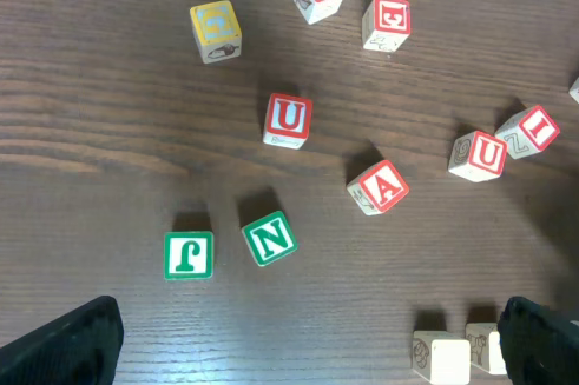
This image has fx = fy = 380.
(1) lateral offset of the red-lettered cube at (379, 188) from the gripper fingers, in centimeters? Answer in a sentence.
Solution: The left/right gap between the gripper fingers and the red-lettered cube at (379, 188) measures 5.3 cm right.
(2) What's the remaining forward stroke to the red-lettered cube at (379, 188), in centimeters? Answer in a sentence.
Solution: Along where the gripper points, the separation between its tips and the red-lettered cube at (379, 188) is 17.9 cm.
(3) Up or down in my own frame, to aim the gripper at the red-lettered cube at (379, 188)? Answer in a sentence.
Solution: In the gripper's frame, pointing straight at the red-lettered cube at (379, 188) requires the gripper to move down.
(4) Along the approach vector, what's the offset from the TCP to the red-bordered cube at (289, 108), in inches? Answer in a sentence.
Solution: Moving straight along its axis, the tool tip reaches the level of the red-bordered cube at (289, 108) after 7.9 in.
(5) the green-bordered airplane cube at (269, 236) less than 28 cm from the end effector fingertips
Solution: Yes.
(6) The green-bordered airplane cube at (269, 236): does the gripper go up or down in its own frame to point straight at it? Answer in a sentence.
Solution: To aim directly at the green-bordered airplane cube at (269, 236), the end effector must shift, in its own frame, down.
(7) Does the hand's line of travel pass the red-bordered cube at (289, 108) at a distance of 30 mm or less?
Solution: Yes.
